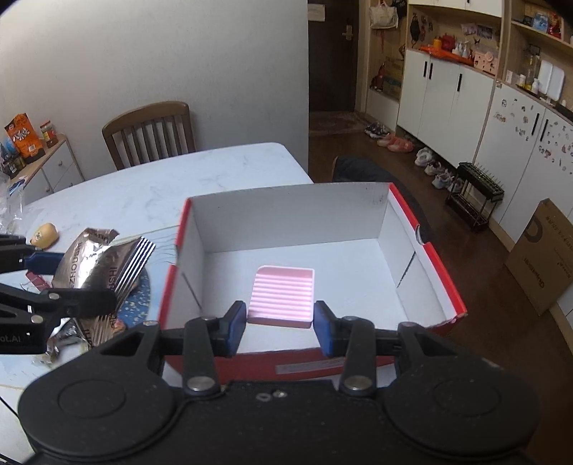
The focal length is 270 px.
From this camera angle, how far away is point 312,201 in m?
0.36

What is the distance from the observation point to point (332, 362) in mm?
223

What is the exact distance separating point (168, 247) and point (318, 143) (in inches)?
87.05

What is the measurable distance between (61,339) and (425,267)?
49.3cm

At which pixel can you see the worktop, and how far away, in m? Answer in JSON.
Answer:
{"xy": [143, 193], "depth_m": 0.542}

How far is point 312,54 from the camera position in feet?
7.57

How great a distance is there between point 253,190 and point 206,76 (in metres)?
1.03

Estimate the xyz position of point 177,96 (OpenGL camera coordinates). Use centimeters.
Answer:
(-48.9, 69.7, -104.9)

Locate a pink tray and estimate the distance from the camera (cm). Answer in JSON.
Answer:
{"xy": [283, 295], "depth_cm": 16.2}

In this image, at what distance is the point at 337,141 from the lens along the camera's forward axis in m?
2.38

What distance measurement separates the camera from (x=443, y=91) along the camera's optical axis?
152.3cm

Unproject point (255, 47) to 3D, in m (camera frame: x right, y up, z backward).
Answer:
(-0.120, 0.907, -0.975)

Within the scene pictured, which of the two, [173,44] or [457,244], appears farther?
[457,244]

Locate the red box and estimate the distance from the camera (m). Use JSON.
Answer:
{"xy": [444, 283], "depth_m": 0.230}

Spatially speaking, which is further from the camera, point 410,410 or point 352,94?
point 352,94

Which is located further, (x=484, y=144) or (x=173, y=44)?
(x=484, y=144)

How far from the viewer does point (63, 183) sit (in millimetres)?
952

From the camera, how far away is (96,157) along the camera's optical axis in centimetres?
111.6

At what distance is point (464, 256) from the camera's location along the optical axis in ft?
4.34

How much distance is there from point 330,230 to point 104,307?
1.051ft
